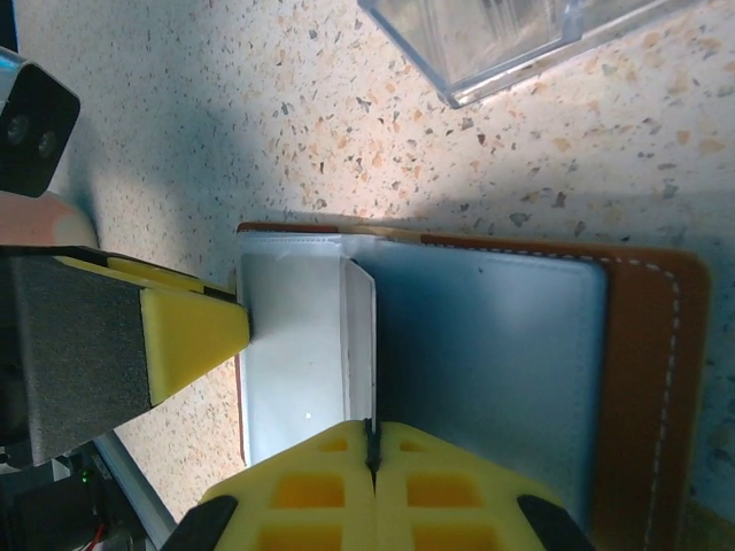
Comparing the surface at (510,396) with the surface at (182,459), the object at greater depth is the surface at (182,459).
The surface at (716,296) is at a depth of 7.7 centimeters.
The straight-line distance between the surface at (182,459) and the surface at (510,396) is 25.0 centimeters.
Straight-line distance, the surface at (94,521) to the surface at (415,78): 46.5 centimeters.
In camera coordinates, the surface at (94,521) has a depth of 39.7 centimeters.
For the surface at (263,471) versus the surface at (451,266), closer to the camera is the surface at (263,471).
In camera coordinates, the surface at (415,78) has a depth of 11.7 centimeters.
